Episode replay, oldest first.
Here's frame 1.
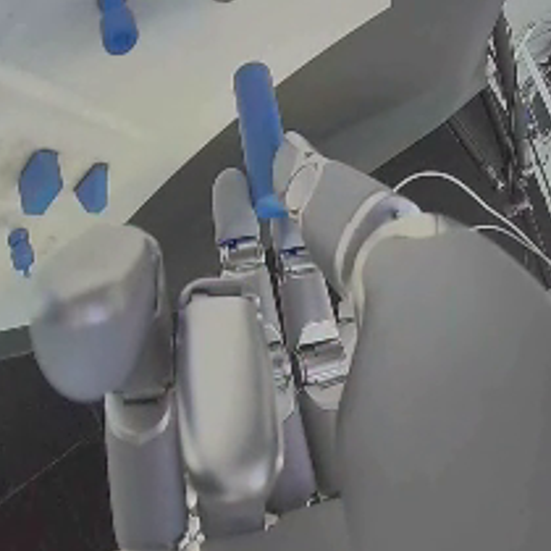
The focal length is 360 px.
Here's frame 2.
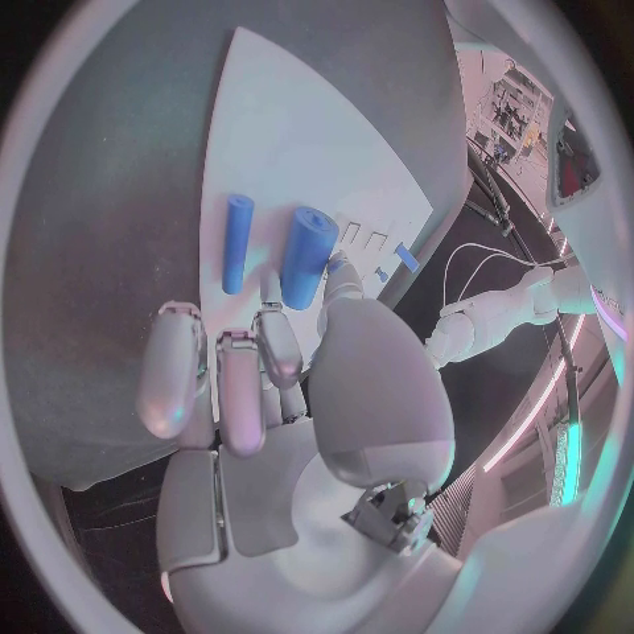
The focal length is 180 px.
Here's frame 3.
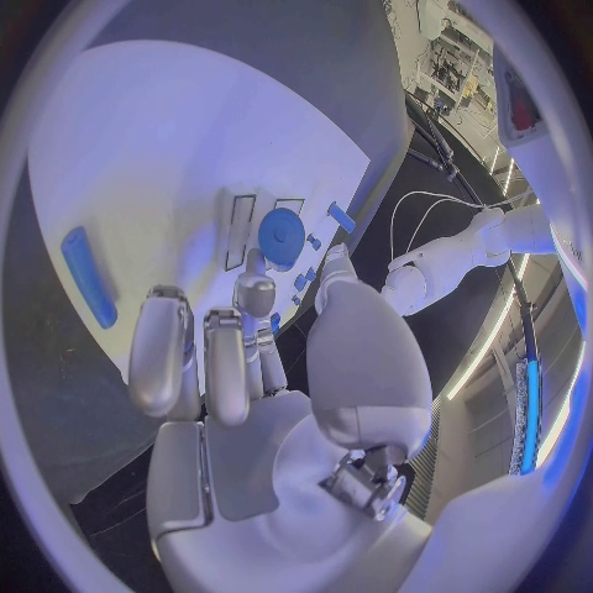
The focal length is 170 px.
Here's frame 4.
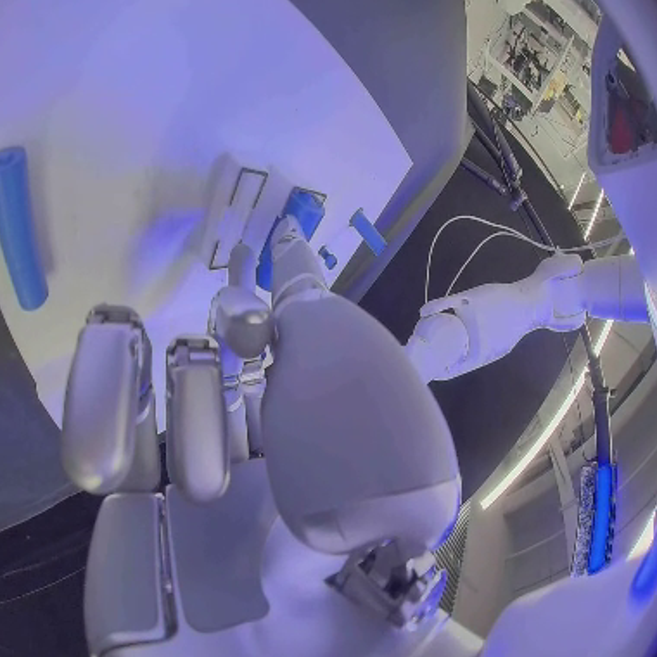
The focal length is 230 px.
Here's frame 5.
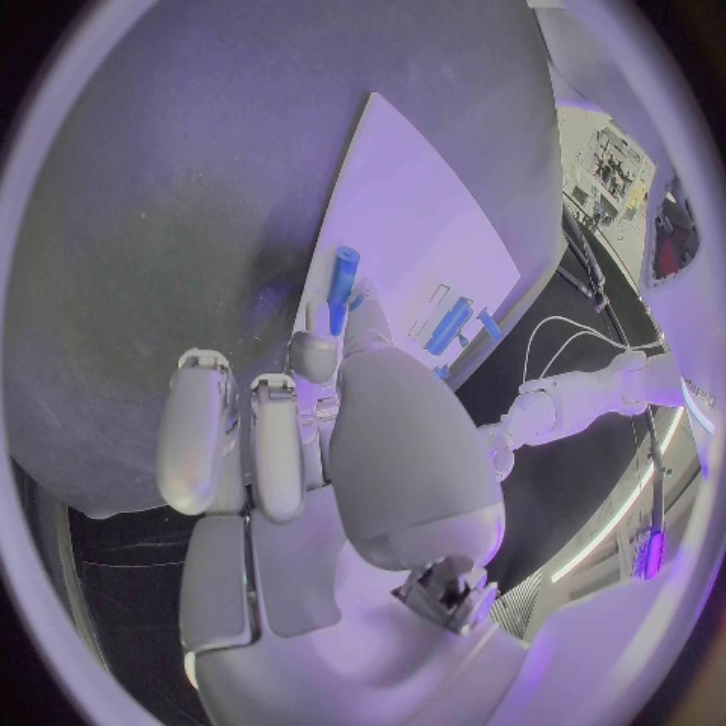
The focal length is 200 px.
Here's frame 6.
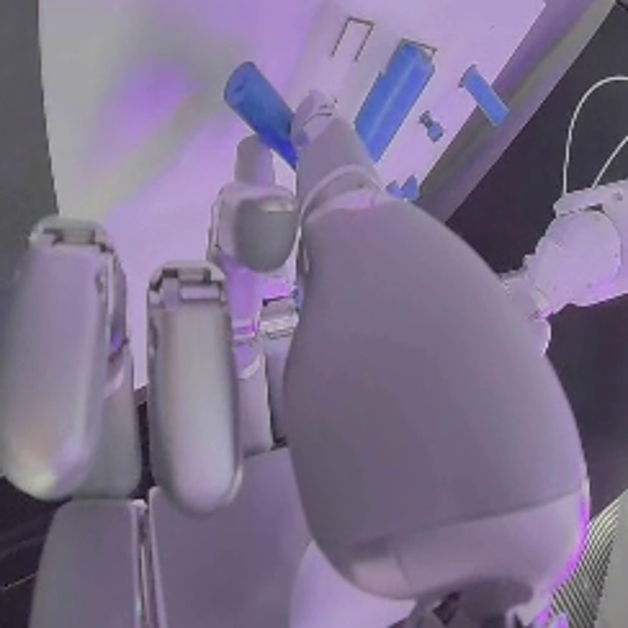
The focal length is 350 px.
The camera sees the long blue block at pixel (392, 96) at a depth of 15.9 cm.
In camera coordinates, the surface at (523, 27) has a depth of 24.4 cm.
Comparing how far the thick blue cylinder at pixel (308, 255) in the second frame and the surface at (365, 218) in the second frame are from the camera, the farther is the surface at (365, 218) in the second frame.
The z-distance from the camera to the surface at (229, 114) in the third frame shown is 6.9 cm.
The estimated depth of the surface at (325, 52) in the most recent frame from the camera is 14.3 cm.
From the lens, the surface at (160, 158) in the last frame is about 13.5 cm away.
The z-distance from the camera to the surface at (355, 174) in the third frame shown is 23.6 cm.
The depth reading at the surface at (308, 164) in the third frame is 14.5 cm.
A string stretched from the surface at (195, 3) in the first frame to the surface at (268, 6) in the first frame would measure 4.3 cm.
